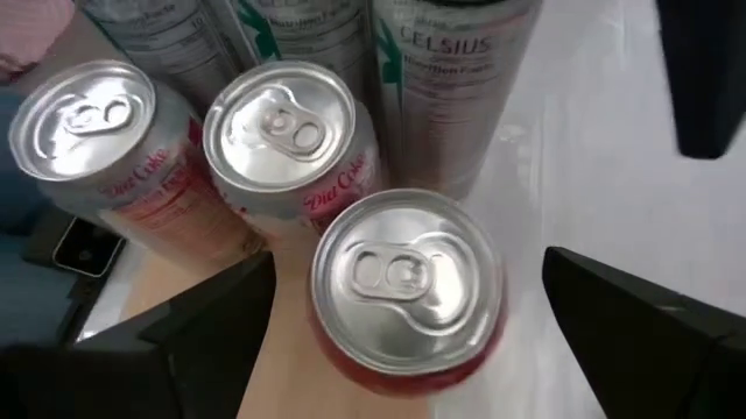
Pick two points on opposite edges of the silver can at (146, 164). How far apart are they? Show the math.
Physical span ≈ 5.7 cm
Edge pixels: (108, 225), (186, 103)
Span in the image = √((186 − 108)² + (225 − 103)²) = 145 px
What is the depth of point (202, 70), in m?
0.176
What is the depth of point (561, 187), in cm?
29.2
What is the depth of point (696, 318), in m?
0.066
